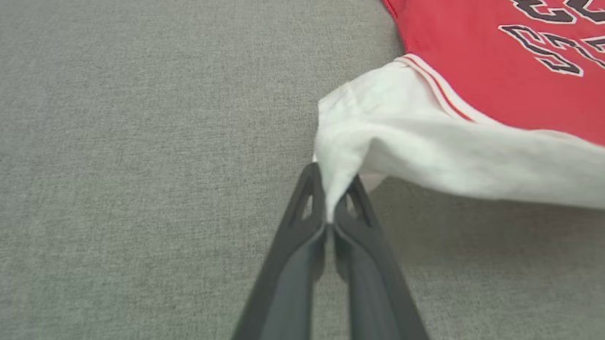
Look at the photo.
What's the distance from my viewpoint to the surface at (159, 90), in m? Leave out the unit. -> 0.211
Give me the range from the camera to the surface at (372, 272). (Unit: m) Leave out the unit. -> 0.070
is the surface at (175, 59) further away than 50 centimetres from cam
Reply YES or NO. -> NO
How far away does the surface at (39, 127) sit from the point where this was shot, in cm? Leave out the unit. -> 19.6
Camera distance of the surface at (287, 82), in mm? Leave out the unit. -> 215
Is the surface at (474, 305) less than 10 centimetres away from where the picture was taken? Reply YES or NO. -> NO
